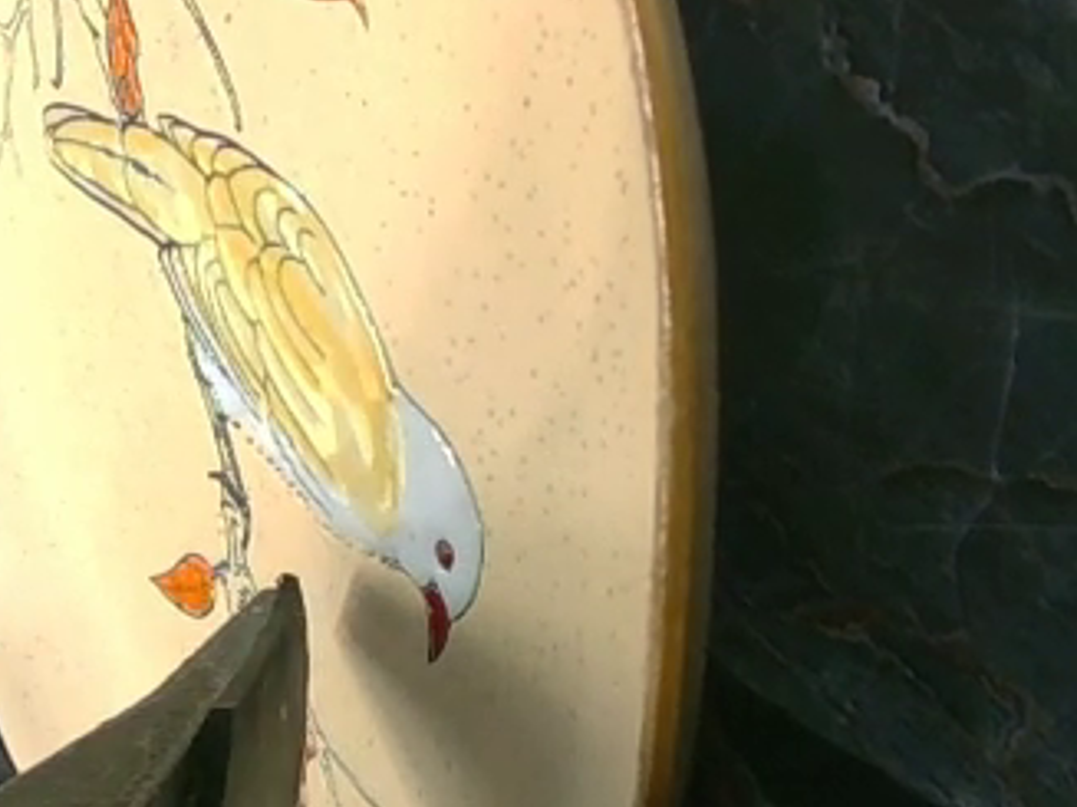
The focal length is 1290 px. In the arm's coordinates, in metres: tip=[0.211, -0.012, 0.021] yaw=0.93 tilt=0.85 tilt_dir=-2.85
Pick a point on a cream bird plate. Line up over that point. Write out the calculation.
Cream bird plate: pixel (255, 123)
Where the gripper would land: (455, 627)
Offset right in the picture ≈ -0.020 m
Offset up in the picture ≈ 0.056 m
Picture right, in the arm's axes = (cos(yaw), sin(yaw)) = (cos(0.93), sin(0.93)) = (0.598, 0.802)
Picture up, in the arm's axes = (-sin(yaw), cos(yaw)) = (-0.802, 0.598)
Move = offset right * picture right + offset up * picture up = -0.020 * (0.598, 0.802) + 0.056 * (-0.802, 0.598) = (-0.057, 0.017) m
Goal = tip + move = (0.211, -0.012) + (-0.057, 0.017) = (0.154, 0.005) m
Distance to move = sqrt((-0.057)^2 + 0.017^2) = 0.059 m
Lined up before the move (within 0.02 m)? 0.059 >= 0.02, so no
